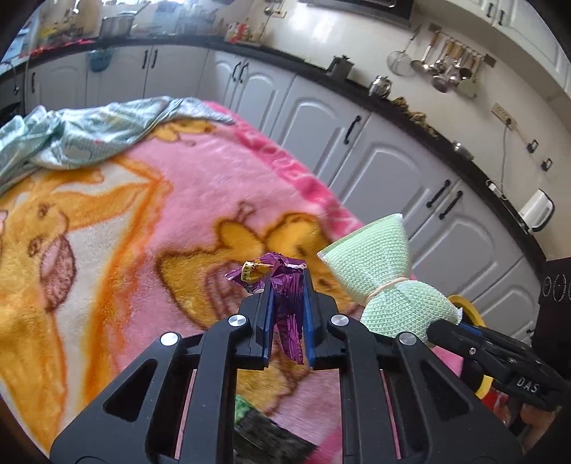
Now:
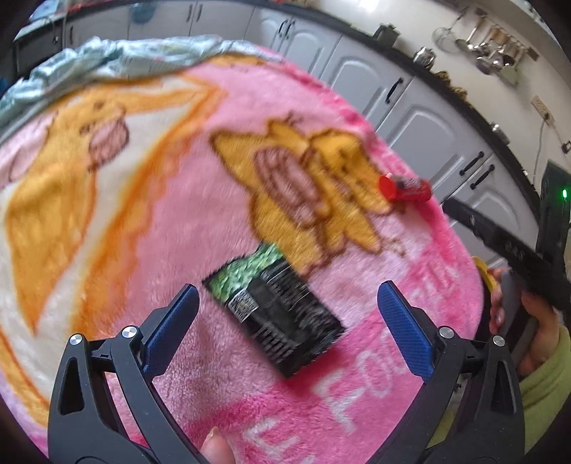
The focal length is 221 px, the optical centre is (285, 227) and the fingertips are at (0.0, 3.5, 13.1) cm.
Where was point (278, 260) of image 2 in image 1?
[245, 412]
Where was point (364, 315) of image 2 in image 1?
[335, 424]
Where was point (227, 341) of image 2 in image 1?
out of view
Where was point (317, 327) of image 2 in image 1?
[291, 452]
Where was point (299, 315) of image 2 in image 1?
[273, 447]
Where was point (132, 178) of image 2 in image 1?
[89, 325]
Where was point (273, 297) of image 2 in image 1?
[247, 442]
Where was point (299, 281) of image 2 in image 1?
[267, 422]
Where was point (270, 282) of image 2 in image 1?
[242, 431]
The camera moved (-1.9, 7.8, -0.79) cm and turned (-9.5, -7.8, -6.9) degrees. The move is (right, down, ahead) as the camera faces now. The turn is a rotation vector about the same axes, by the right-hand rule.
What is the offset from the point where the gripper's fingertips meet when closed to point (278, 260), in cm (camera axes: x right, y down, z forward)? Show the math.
Match in image 1: (245, 412)
Lens distortion: too large to triangulate
Depth ≈ 13.2 cm
Right of the camera = (x − centre x) × depth / focal length = (278 − 285) × 13.2 / 221 = -0.4 cm
Down from the camera = (y − centre y) × depth / focal length = (260 − 227) × 13.2 / 221 = 2.0 cm
From the fingertips = (right, down, depth) − fingertips = (-0.4, 2.0, 13.2) − (0.0, 3.5, 13.1) = (-0.4, -1.5, 0.1) cm
Would the fingertips close on that exact spot? maybe
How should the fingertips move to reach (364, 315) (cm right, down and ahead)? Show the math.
Match in image 1: (335, 424)
Lens distortion: too large to triangulate
Depth ≈ 15.0 cm
Right of the camera ≈ 6.0 cm
Down from the camera ≈ 6.7 cm
From the fingertips = (right, down, depth) − fingertips = (6.0, 6.7, 15.0) − (0.0, 3.5, 13.1) = (6.0, 3.2, 1.9) cm
Would the fingertips close on that exact spot? no
